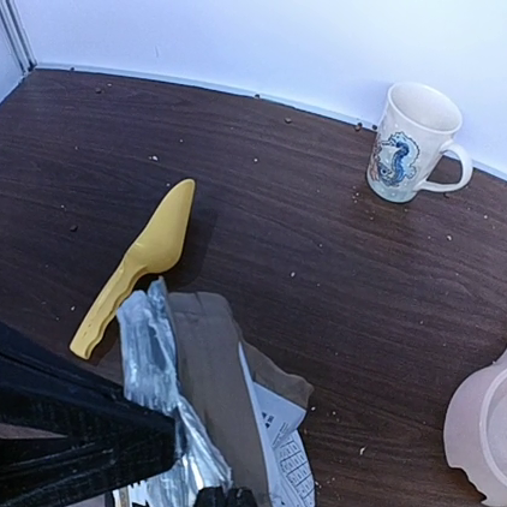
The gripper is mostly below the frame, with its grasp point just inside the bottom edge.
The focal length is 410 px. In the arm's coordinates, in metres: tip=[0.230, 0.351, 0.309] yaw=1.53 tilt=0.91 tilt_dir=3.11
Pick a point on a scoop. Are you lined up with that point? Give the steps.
Scoop: pixel (154, 252)
Spot straight below the gripper: (233, 492)
Error right in the image ≈ -0.076 m
Error up in the image ≈ 0.235 m
Image right, in the arm's axes = (cos(yaw), sin(yaw)) = (cos(1.53), sin(1.53)) = (0.041, 0.999)
Image up, in the arm's axes = (-sin(yaw), cos(yaw)) = (-0.999, 0.041)
Move = error right × image right + error up × image up = -0.076 × (0.041, 0.999) + 0.235 × (-0.999, 0.041) = (-0.238, -0.066) m
New position = tip + move = (0.230, 0.351) + (-0.238, -0.066) = (-0.008, 0.285) m
Distance to move = √((-0.238)² + (-0.066)²) = 0.247 m
Lined up (within 0.02 m)? 0.247 ≥ 0.02, so no
